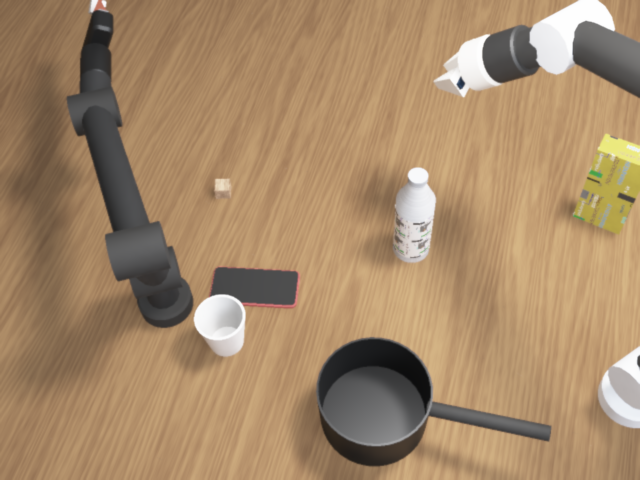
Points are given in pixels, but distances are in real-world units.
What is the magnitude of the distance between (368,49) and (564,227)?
57.1 centimetres

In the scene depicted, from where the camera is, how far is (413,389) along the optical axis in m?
1.284

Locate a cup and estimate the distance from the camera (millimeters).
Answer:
[221,323], 1350 millimeters

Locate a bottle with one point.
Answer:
(413, 218)

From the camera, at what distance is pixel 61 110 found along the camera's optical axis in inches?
65.13

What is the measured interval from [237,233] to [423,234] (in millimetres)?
339

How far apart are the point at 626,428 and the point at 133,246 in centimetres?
78.0

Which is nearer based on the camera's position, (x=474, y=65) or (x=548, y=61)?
(x=548, y=61)

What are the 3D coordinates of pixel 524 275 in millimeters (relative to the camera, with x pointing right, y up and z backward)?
(349, -61, -1397)

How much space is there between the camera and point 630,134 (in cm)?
156.3

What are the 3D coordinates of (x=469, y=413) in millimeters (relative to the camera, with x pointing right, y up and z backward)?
(211, -245, -1153)

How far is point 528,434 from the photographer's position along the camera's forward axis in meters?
1.123

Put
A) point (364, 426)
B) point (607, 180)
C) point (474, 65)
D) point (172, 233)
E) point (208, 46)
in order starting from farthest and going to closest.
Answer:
1. point (208, 46)
2. point (172, 233)
3. point (607, 180)
4. point (364, 426)
5. point (474, 65)

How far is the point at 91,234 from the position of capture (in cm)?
147.9

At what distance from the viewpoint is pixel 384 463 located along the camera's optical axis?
3.981ft

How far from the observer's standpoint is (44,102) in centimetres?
166.9

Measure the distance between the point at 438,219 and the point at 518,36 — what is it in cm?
42.2

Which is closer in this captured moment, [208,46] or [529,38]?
[529,38]

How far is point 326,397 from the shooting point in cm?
128.2
